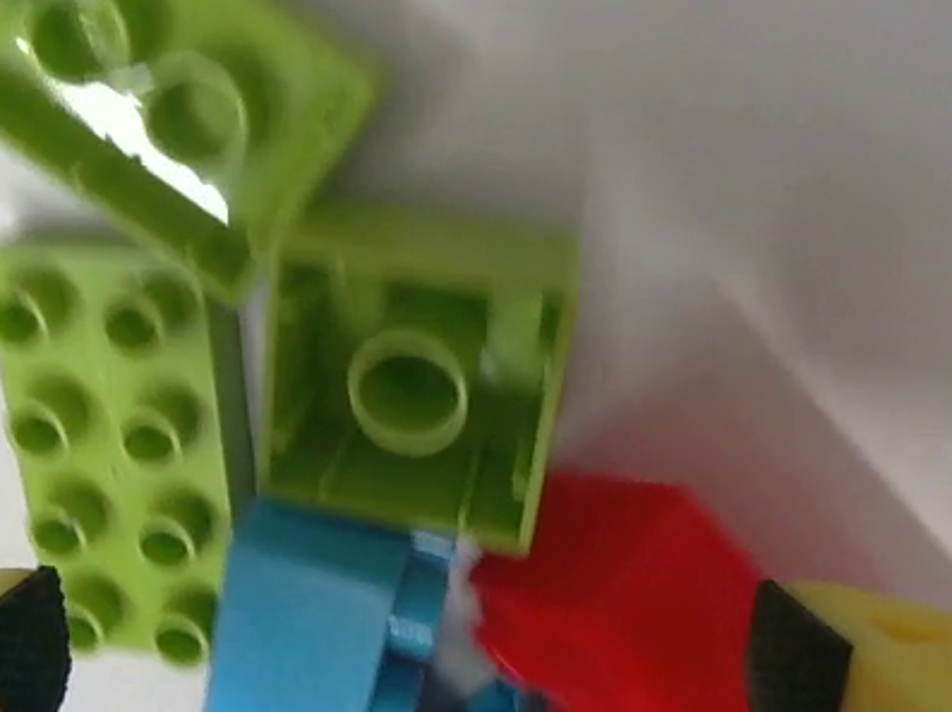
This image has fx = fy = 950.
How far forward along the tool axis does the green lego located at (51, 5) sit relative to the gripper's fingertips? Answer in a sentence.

The forward offset of the green lego located at (51, 5) from the gripper's fingertips along the approach axis is 4.0 centimeters.

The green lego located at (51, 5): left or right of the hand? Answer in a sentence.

With the gripper as reference, the green lego located at (51, 5) sits to the left.

